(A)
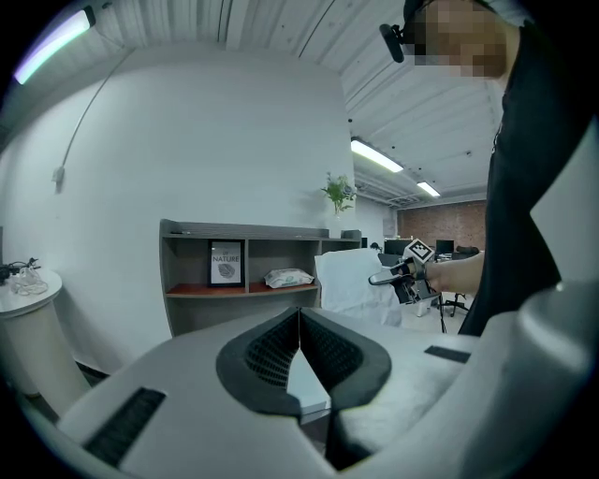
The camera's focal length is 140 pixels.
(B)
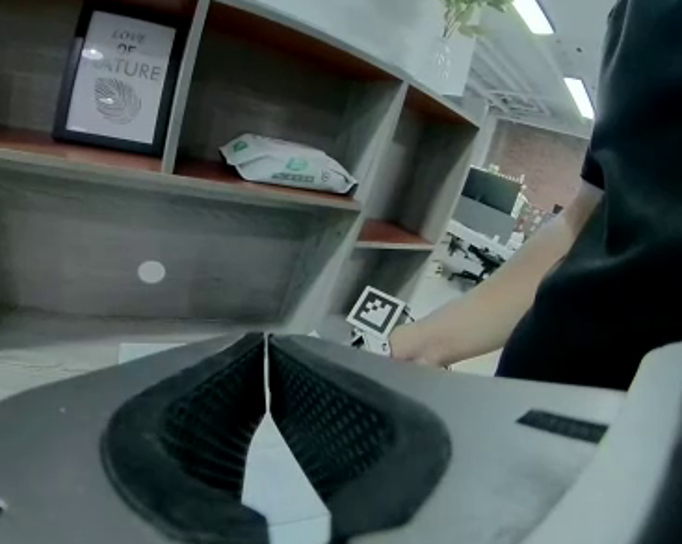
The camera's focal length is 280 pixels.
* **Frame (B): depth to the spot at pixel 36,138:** 0.19 metres
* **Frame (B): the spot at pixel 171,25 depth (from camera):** 0.24 metres
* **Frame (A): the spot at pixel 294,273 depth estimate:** 0.61 metres
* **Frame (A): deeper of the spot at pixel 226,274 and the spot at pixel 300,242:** the spot at pixel 300,242
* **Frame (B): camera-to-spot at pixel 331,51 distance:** 0.30 metres
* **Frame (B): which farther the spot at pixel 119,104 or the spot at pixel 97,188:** the spot at pixel 97,188
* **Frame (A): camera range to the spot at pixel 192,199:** 0.51 metres
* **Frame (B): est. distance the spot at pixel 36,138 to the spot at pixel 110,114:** 0.11 metres
